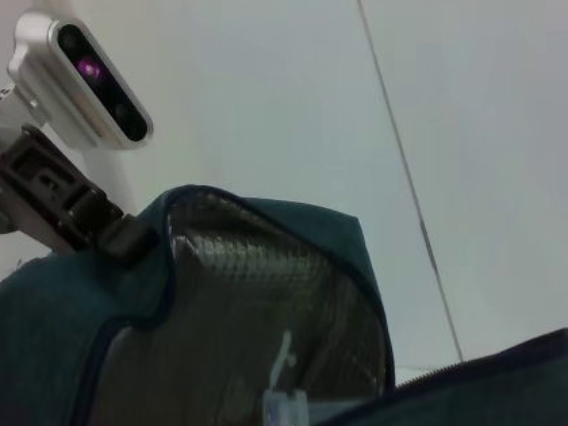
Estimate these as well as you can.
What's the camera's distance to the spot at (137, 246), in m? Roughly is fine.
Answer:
0.33
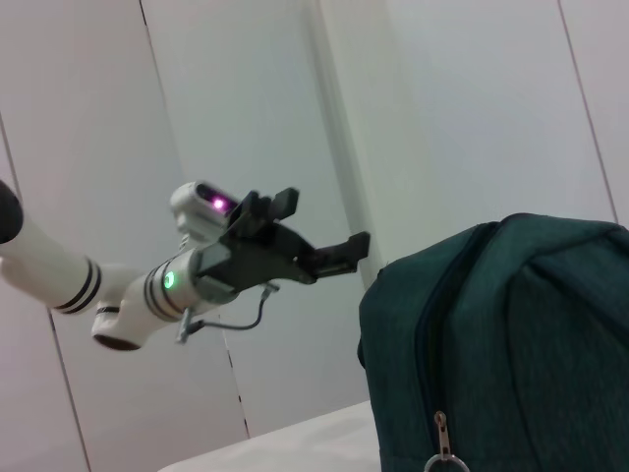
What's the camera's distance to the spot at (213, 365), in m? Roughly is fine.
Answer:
1.47
